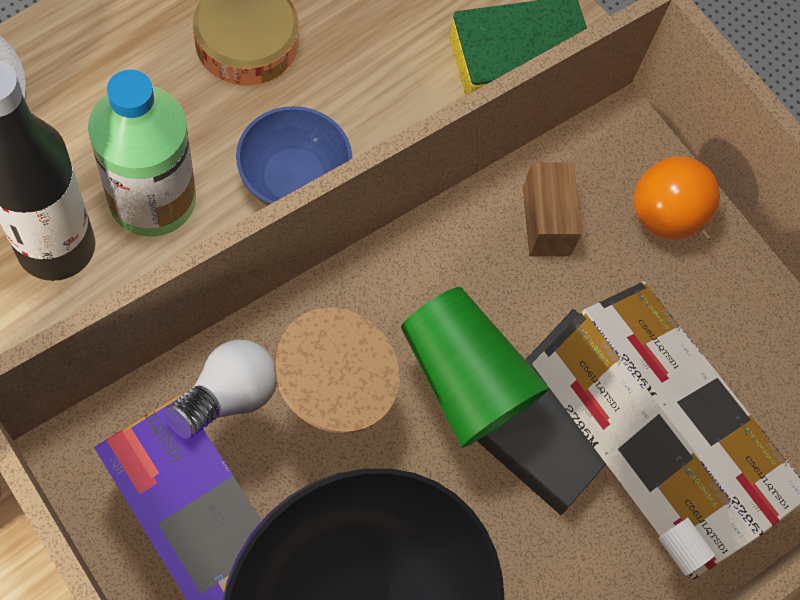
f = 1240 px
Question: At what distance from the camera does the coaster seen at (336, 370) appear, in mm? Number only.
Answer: 830

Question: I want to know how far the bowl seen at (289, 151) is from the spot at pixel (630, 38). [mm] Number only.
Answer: 281

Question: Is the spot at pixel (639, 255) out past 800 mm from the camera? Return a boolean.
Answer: true

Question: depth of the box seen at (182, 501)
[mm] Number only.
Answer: 790

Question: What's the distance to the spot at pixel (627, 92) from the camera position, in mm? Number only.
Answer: 1047

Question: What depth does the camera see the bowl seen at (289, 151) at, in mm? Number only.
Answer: 996

